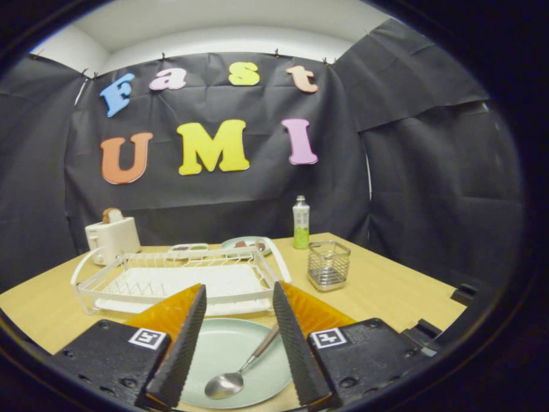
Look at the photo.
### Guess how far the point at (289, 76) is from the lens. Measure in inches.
Approx. 35 inches.

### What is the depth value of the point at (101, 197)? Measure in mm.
Approx. 652 millimeters.

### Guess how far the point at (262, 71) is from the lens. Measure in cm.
Approx. 85 centimeters.

